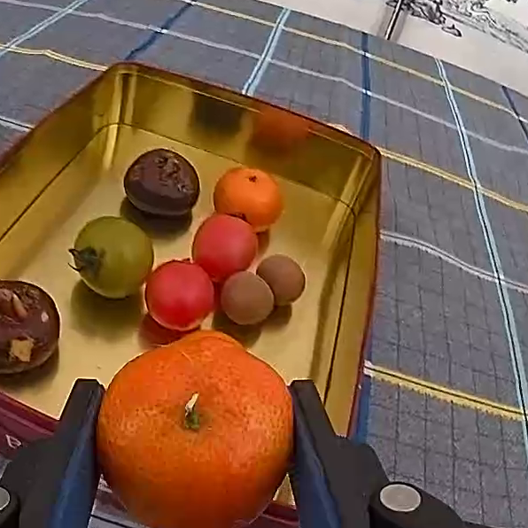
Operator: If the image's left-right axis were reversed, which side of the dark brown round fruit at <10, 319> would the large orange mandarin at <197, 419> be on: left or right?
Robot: left
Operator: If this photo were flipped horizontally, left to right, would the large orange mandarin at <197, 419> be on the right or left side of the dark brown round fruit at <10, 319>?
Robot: left
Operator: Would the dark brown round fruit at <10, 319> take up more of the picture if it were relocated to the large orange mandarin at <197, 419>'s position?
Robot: yes
